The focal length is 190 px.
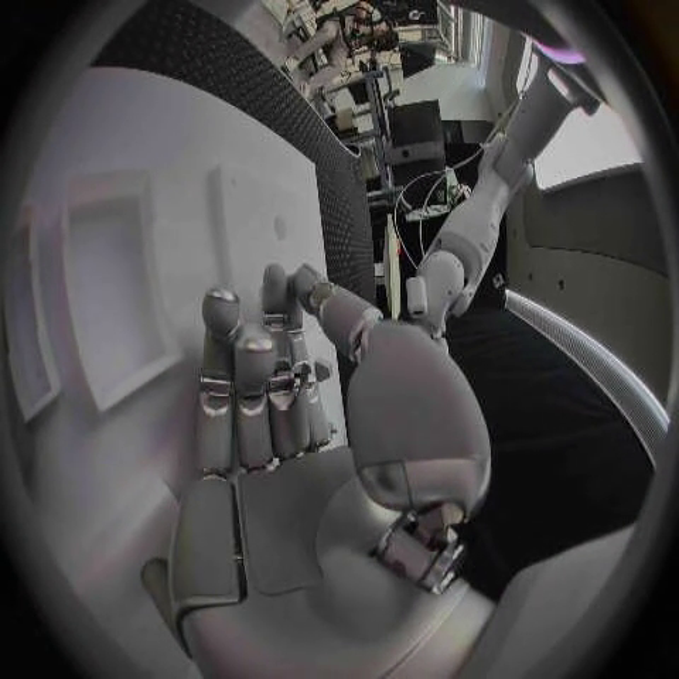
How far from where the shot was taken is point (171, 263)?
0.078m

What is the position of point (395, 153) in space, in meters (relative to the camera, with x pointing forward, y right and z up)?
(0.904, 0.367, 0.896)

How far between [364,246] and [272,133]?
0.388 meters

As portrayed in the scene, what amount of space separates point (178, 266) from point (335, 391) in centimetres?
26.0

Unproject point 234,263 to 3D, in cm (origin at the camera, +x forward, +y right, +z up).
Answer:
(11.8, -7.0, 4.2)

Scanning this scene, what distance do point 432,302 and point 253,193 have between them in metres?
0.304

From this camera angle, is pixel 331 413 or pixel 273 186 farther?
pixel 331 413

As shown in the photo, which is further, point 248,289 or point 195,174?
point 248,289

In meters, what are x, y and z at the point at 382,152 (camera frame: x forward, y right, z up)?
(0.922, 0.293, 0.911)

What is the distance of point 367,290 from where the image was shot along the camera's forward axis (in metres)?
0.530

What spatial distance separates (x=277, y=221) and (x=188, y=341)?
119mm

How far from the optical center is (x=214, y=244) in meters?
0.103

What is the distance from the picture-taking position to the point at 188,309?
9.0 cm

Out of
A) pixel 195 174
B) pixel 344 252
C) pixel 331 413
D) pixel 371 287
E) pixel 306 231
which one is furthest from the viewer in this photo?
pixel 371 287

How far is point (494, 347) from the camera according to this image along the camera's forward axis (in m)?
1.605

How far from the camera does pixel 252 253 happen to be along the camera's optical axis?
134 mm

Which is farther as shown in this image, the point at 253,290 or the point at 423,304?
the point at 423,304

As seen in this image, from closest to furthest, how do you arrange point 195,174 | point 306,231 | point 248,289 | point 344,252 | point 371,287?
point 195,174, point 248,289, point 306,231, point 344,252, point 371,287

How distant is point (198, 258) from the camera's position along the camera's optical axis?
94mm

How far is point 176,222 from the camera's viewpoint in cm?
7.7

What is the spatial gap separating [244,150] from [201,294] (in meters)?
0.105

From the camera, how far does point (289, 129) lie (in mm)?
176

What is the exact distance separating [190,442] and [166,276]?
78 mm
